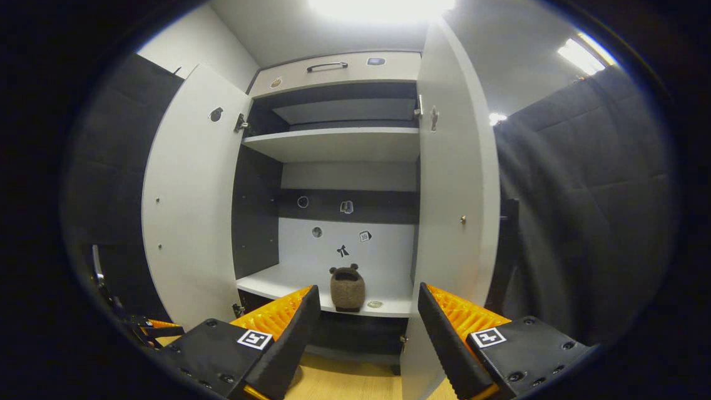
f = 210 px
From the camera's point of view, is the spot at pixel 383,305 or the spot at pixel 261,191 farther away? That would be the spot at pixel 261,191.
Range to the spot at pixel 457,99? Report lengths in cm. The spot at pixel 457,99 sits about 16.8 centimeters away.
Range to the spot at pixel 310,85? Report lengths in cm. 45.3 centimeters or so.
